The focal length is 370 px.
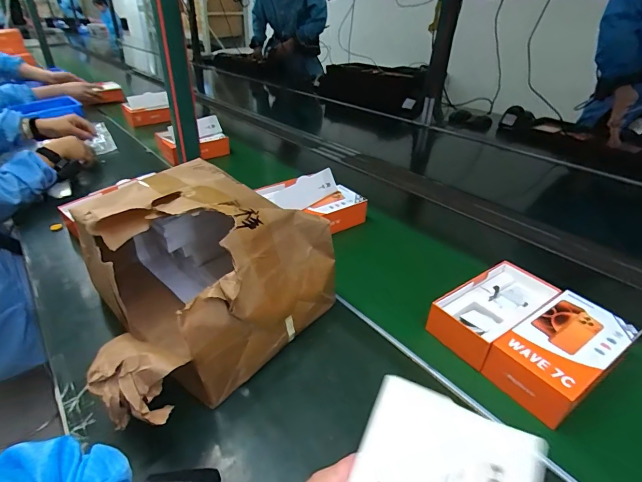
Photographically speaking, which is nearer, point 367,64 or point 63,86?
point 63,86

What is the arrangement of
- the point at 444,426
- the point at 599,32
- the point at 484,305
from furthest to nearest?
the point at 599,32 > the point at 484,305 > the point at 444,426

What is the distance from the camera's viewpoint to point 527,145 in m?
1.353

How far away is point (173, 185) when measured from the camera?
1.847 ft

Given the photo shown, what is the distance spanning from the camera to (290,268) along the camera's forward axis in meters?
0.493

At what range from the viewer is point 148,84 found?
1956 mm

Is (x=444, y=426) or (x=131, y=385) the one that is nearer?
(x=444, y=426)

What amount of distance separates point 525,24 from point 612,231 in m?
0.712

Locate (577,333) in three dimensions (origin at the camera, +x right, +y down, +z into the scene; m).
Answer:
(0.318, 0.114, 0.499)

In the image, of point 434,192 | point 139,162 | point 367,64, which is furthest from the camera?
point 367,64

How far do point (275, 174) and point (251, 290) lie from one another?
0.767 meters

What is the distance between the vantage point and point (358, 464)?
1.041 feet

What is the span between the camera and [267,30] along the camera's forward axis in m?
2.243

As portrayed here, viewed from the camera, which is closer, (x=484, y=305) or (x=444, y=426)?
(x=444, y=426)

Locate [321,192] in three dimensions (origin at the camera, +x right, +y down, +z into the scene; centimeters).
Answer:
(-0.1, -10.1, 76.8)

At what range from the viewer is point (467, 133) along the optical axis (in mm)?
1375

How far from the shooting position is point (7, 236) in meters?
0.817

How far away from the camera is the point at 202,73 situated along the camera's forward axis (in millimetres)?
2436

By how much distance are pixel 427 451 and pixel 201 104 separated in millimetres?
1638

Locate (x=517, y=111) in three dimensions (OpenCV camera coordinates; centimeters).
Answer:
(68.8, -46.1, 136.4)

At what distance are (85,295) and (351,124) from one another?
1.448 metres

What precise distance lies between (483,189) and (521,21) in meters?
0.549

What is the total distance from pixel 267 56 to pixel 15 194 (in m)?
1.858
